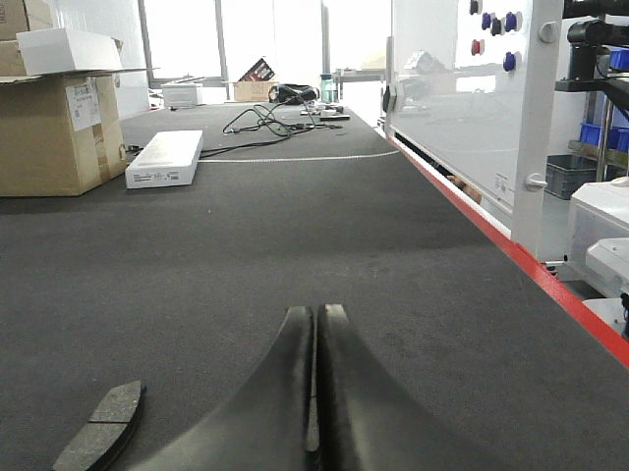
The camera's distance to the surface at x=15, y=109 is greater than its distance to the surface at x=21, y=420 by sixty centimetres.
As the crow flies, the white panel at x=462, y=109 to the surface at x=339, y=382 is one hundred centimetres.
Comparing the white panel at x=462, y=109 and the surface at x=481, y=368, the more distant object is the white panel at x=462, y=109.
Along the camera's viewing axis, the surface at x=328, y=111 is two hundred fifty-five centimetres out.
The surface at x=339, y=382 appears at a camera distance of eight centimetres.
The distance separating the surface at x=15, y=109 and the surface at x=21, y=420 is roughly eighty-one centimetres.
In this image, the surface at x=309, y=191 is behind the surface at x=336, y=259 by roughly thirty-six centimetres.
